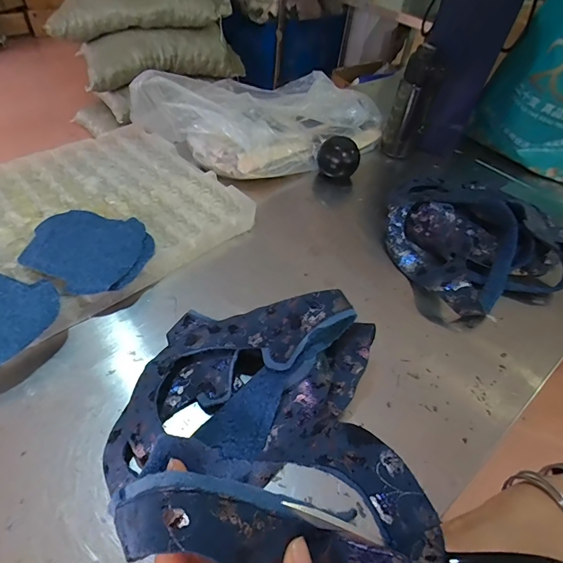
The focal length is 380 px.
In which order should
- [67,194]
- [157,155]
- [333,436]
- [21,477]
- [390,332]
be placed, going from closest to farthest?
[333,436], [21,477], [390,332], [67,194], [157,155]

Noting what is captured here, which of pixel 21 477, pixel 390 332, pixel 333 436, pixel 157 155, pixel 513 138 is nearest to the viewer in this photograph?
pixel 333 436

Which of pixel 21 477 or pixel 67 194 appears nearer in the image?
pixel 21 477

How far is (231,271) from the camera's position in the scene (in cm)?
56.7

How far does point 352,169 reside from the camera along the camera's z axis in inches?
29.72

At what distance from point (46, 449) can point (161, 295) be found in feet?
0.719

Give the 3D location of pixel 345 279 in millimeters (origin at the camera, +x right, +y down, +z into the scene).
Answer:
(97, -3, 567)

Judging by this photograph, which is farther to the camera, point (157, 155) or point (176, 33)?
point (176, 33)

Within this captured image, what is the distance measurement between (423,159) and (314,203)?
306 millimetres

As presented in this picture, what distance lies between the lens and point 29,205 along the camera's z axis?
594mm

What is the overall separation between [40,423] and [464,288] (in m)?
0.545

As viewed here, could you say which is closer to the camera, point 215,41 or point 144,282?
point 144,282

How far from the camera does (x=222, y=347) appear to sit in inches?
16.82

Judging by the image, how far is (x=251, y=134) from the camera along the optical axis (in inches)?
27.94

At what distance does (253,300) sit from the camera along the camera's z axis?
53.8 cm

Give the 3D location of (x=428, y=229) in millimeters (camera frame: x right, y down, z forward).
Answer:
(250, -88, 637)

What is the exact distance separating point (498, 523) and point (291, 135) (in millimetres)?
740

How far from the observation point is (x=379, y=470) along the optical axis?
215mm

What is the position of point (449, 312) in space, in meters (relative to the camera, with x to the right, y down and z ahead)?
(0.241, 0.045, 0.538)

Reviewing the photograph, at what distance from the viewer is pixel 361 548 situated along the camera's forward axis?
17.2 centimetres

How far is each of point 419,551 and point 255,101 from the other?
32.21 inches

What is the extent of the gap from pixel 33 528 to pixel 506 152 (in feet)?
3.707

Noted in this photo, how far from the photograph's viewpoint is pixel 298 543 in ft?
0.568
